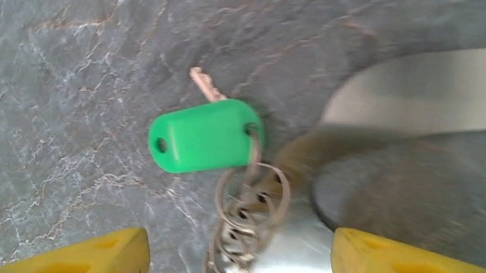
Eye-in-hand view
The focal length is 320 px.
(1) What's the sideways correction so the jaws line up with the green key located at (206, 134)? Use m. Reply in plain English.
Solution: The horizontal offset in the image from the tool tip to the green key located at (206, 134) is 0.012 meters to the left.
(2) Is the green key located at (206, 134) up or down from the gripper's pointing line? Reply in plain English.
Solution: To aim directly at the green key located at (206, 134), the end effector must shift, in its own frame, up.
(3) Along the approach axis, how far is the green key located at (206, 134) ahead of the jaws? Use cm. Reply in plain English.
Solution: The approach-axis offset between the TCP and the green key located at (206, 134) is 2.7 centimeters.
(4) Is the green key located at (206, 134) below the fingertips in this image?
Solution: No.
